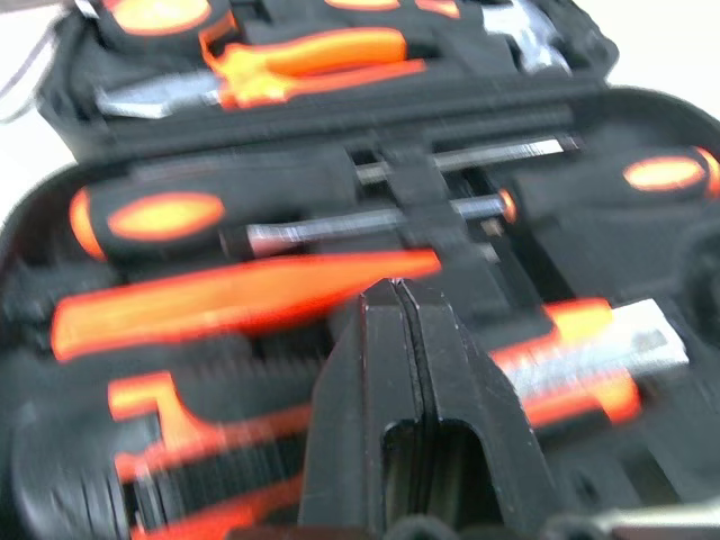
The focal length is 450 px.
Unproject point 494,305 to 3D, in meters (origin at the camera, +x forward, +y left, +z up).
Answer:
(0.119, -0.035, -0.009)

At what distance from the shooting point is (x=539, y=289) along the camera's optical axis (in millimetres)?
132

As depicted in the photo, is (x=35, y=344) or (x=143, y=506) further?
(x=35, y=344)

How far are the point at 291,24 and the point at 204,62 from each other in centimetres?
4.7

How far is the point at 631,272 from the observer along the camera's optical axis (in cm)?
12.8

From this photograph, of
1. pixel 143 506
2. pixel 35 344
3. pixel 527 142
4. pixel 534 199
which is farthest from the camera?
pixel 527 142

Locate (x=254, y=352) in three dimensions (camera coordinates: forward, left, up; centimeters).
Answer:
(11.2, 2.7, -2.0)

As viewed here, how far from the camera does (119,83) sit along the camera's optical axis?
0.176 meters

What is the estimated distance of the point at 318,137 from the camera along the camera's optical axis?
0.509 feet

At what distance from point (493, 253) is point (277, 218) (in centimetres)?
6.8

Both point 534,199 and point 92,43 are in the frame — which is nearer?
point 534,199

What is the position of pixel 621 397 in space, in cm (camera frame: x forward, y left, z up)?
(10.6, -6.3, -3.0)

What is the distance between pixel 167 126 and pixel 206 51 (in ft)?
0.210

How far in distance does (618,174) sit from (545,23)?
0.121 m

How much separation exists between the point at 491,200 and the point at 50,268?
0.134 meters

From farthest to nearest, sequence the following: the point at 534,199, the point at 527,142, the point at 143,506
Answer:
the point at 527,142
the point at 534,199
the point at 143,506

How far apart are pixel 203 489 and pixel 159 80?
159 millimetres

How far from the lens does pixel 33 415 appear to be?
0.299 ft

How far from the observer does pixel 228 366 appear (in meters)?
0.102

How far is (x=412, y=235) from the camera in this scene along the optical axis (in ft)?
0.435

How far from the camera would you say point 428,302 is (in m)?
0.078

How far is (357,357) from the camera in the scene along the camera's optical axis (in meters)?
0.068

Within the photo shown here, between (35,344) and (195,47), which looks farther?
(195,47)
